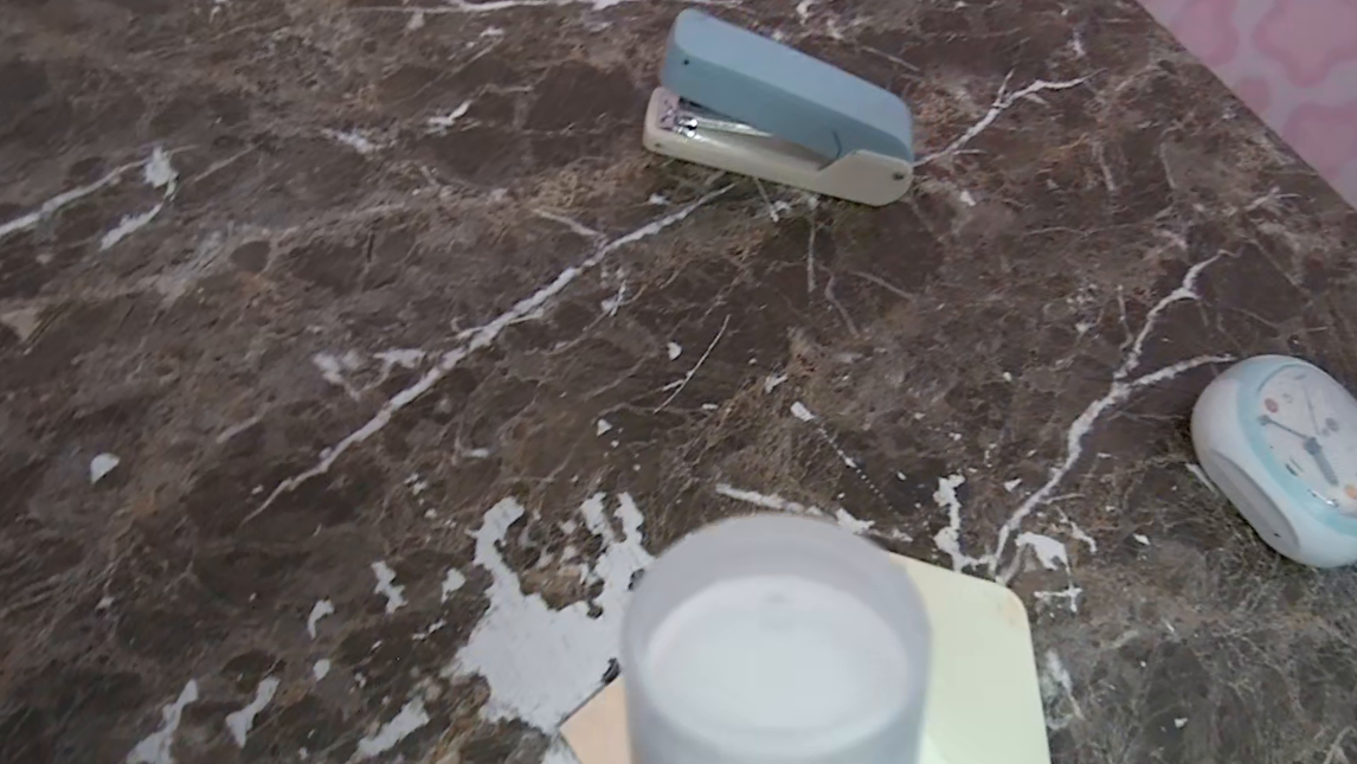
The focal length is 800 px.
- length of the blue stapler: 14.2 cm.
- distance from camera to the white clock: 39.5 cm.
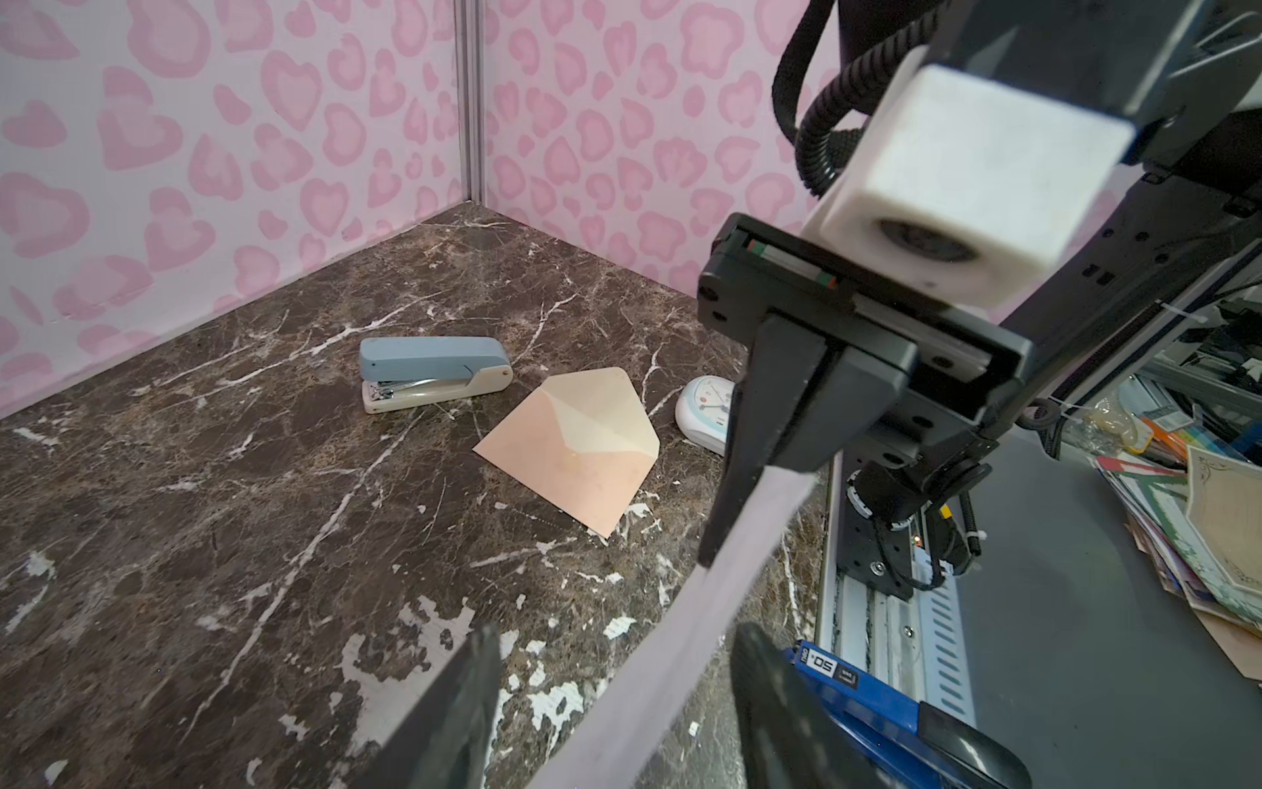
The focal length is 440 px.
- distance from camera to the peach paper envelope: 45.0 cm.
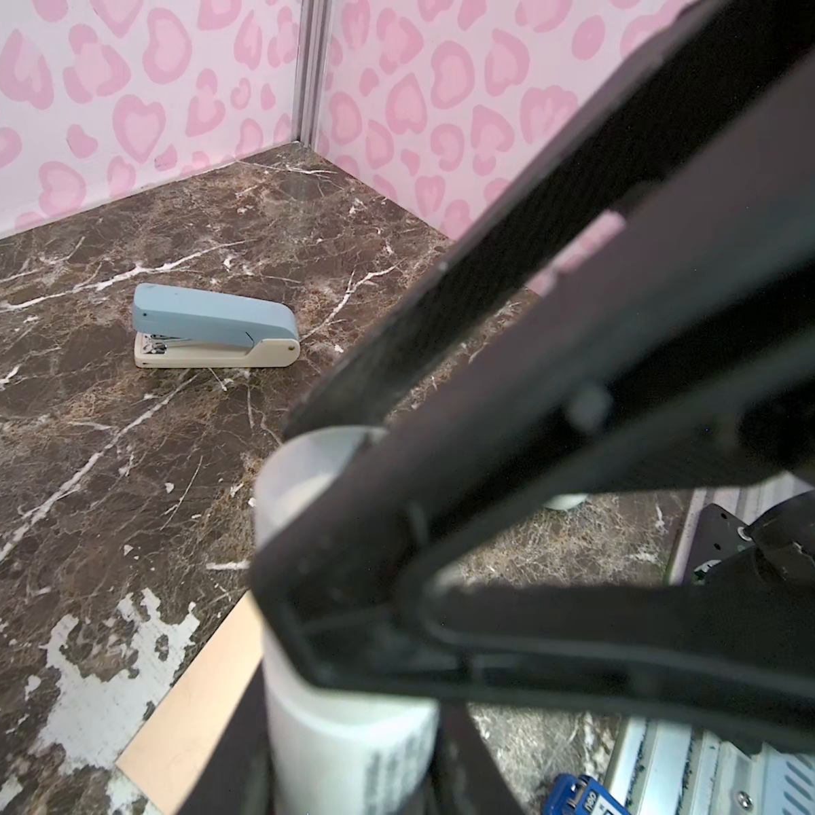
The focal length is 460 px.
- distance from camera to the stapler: 40.5 cm.
